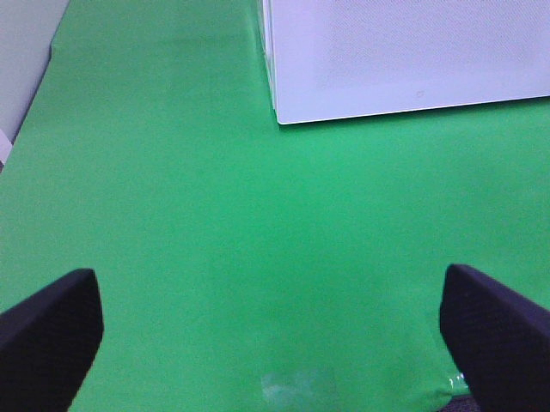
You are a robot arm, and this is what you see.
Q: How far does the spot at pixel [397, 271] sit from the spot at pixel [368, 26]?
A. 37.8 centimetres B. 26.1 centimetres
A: B
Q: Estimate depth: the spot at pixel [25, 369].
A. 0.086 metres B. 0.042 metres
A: A
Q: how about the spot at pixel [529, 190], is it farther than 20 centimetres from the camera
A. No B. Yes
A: B
